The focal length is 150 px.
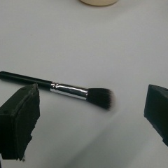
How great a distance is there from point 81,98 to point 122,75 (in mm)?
70

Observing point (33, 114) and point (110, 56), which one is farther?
point (110, 56)

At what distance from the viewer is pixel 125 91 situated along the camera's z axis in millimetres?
200

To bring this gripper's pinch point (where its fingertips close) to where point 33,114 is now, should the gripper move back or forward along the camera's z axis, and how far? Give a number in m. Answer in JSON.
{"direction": "back", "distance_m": 0.026}

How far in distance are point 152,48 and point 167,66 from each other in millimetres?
39

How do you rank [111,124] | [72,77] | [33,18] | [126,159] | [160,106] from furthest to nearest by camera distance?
[33,18], [72,77], [111,124], [126,159], [160,106]

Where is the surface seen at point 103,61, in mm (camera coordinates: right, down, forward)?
(30, -34, 229)

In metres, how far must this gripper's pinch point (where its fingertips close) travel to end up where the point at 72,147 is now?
0.07

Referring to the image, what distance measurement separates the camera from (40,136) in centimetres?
16.2

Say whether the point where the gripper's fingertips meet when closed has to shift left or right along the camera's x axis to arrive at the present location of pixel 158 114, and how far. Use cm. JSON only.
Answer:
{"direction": "right", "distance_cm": 3.6}

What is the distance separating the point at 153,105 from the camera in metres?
0.09

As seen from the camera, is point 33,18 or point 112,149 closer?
point 112,149

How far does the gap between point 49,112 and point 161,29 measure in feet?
0.81

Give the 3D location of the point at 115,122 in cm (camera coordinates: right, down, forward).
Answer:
(3.5, 4.4, 17.5)

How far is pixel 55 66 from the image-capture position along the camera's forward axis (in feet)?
0.72

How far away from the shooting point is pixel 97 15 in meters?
0.30

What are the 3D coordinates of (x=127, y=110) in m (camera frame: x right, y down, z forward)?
(0.052, 0.032, 0.184)

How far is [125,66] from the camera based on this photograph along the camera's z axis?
0.22m

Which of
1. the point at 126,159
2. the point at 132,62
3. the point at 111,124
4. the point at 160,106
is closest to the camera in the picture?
the point at 160,106

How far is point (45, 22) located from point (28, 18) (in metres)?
0.04

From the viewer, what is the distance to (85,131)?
0.549 feet

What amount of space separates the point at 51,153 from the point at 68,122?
0.121 feet

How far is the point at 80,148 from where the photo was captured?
15.7 cm

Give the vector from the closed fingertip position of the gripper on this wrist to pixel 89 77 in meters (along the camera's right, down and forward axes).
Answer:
(0.001, -0.017, 0.097)

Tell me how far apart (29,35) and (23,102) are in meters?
0.21

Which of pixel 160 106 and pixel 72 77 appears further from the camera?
pixel 72 77

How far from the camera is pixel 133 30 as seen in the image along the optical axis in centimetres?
27.5
